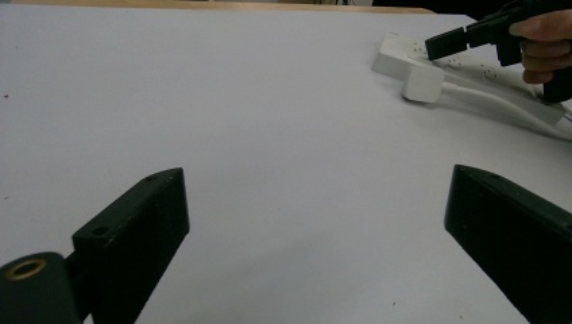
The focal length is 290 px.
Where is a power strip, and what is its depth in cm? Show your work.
Pixel: (475, 73)
Endpoints: (380, 50), (540, 98)
Apparent span = sqrt((540 - 380)^2 + (98 - 50)^2) = 167 px
Physical span: about 18.7 cm
Depth = focal length * physical span / apparent span = 290 * 18.7 / 167 = 32.5 cm
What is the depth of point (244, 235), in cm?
17.0
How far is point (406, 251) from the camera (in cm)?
18.1
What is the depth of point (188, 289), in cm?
14.4
